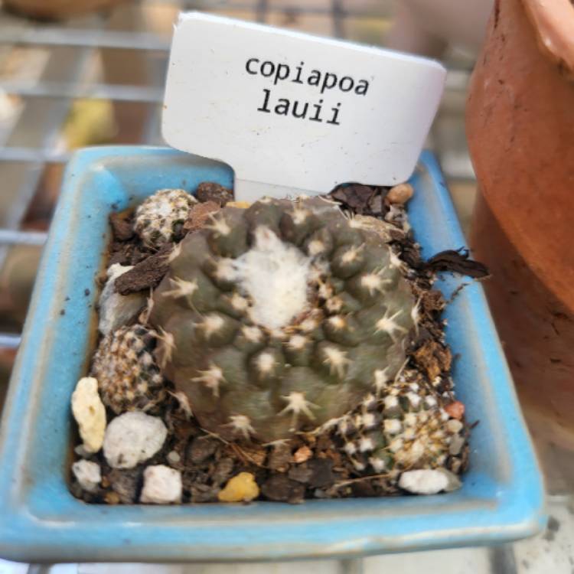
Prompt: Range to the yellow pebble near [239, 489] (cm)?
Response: 15.0 cm

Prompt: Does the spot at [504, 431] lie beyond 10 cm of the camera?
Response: yes

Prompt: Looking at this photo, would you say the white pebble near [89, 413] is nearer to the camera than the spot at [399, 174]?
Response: yes

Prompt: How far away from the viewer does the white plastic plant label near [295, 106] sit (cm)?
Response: 17.8 cm

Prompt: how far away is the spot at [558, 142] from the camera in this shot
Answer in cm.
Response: 14.7 cm

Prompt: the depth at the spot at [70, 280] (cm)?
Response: 16.9 cm

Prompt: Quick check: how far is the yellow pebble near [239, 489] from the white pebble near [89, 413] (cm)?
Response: 2.7 cm

